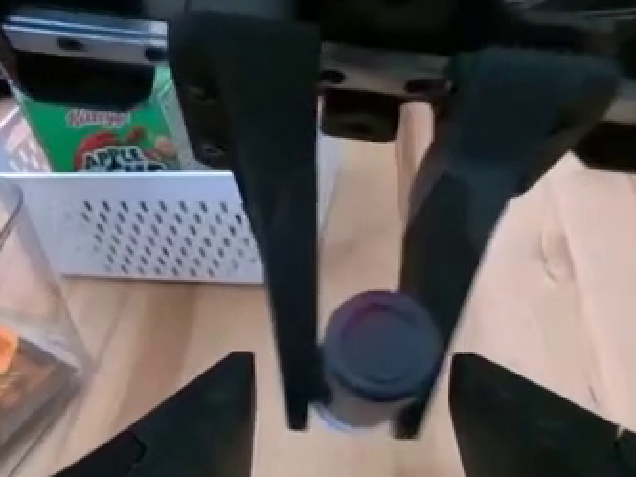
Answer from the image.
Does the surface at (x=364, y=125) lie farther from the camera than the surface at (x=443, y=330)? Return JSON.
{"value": true}

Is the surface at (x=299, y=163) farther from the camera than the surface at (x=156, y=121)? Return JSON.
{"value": false}

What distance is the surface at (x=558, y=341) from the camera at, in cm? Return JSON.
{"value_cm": 30.1}

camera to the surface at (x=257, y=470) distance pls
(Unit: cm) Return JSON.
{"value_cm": 27.0}

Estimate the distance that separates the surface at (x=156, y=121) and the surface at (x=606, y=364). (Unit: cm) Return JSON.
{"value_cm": 24.0}

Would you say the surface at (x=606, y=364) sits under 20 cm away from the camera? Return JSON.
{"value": false}

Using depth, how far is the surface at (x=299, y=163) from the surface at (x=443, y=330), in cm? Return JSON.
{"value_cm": 4.3}

